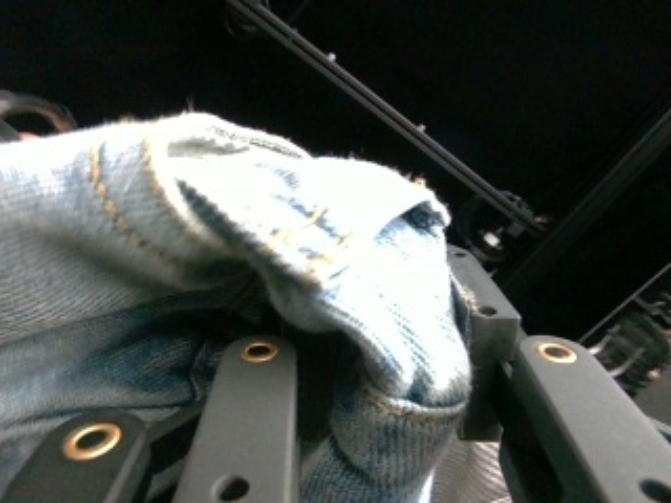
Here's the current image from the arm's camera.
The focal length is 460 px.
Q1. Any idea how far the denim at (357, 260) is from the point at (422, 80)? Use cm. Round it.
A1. 120 cm

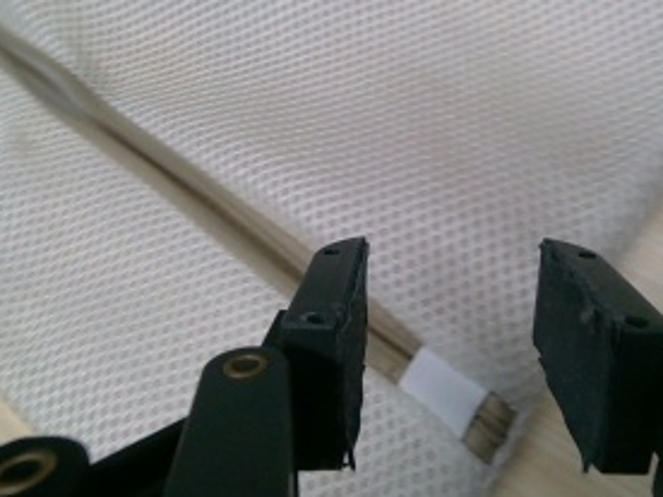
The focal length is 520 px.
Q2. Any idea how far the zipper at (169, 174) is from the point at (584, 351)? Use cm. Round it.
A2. 16 cm

